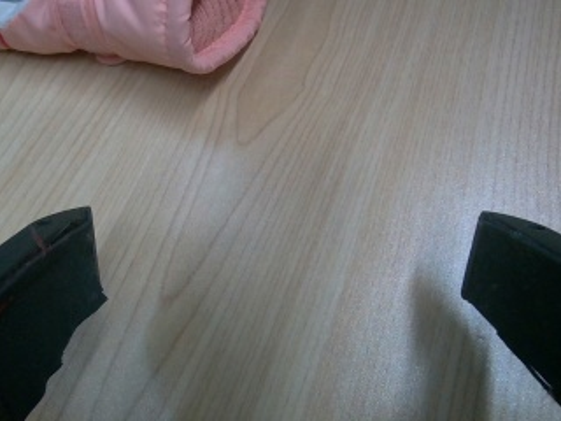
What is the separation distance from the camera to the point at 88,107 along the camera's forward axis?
14.7cm

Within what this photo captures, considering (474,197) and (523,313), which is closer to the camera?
(523,313)

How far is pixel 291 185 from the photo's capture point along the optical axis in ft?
0.412

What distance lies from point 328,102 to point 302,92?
11 mm

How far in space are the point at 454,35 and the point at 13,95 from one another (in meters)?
0.183

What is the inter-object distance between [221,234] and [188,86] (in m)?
0.067

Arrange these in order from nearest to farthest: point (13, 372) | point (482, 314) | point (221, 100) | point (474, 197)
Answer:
point (13, 372) < point (482, 314) < point (474, 197) < point (221, 100)

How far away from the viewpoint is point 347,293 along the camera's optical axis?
0.356 ft

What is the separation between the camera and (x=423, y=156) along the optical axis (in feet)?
0.420

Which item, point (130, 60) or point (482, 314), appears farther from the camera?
point (130, 60)

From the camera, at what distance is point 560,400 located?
0.071 meters

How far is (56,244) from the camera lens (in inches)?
2.78

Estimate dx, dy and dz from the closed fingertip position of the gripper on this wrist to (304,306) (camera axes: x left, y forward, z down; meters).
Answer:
(-0.007, -0.007, 0.019)

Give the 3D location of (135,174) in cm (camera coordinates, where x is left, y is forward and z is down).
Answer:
(5.1, 13.1, -1.3)

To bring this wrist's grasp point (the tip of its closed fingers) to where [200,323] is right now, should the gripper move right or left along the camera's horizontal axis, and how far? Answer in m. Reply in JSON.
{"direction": "left", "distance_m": 0.022}

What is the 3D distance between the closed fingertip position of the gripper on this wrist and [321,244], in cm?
1.3

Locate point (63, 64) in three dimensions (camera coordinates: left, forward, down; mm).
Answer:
(96, 160, -65)

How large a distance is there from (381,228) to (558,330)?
0.171 feet

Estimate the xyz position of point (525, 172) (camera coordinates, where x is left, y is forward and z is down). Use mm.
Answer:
(-75, 123, -12)

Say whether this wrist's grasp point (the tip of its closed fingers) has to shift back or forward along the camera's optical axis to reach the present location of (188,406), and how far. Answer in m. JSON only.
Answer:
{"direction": "back", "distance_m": 0.017}

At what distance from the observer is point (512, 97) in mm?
137

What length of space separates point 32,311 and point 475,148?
0.131m

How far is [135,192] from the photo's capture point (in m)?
0.128

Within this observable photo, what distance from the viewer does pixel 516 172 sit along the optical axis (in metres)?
0.124

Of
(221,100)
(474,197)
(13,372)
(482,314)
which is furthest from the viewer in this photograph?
(221,100)

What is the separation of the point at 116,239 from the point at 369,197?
0.082 metres

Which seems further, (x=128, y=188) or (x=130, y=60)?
(x=130, y=60)
